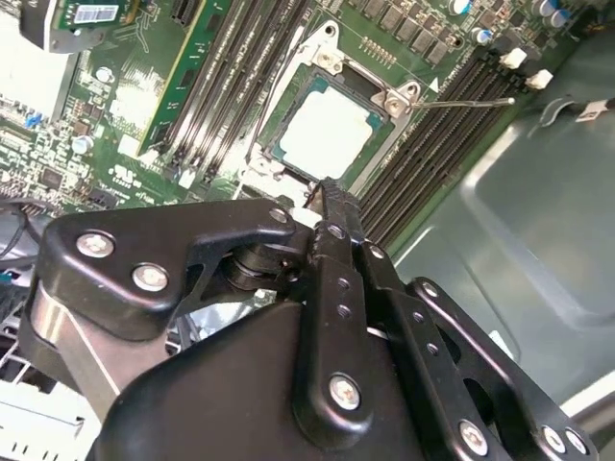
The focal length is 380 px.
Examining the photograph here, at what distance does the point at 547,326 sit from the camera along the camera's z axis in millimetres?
152

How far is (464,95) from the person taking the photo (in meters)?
0.21

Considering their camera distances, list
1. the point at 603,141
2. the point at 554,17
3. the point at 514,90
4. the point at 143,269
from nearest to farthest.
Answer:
the point at 143,269, the point at 603,141, the point at 554,17, the point at 514,90

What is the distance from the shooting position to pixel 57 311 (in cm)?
6.6

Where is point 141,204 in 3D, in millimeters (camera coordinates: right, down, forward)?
(-107, -16, 248)

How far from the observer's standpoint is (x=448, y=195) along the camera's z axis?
0.815 ft

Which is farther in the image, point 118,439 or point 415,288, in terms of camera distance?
point 415,288

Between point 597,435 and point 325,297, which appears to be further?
point 597,435

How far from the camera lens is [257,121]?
22.0cm

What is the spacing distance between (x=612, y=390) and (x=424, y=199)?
147mm

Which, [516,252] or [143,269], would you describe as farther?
[516,252]

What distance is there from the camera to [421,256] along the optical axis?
0.25 m

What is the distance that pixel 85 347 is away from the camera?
62 mm

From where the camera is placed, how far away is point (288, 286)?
0.377 feet

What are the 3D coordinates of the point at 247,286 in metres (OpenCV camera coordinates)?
(-0.017, 0.017, 0.109)

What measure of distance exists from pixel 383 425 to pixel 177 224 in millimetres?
59

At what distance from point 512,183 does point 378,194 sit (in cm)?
7.7

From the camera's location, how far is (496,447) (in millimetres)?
67

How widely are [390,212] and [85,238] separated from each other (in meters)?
0.21

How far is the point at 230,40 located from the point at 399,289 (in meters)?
0.16

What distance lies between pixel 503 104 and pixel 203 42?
0.16 metres

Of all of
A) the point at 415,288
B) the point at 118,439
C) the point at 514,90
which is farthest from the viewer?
the point at 514,90

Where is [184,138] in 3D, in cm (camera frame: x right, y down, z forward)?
(-7.1, -5.3, 22.2)
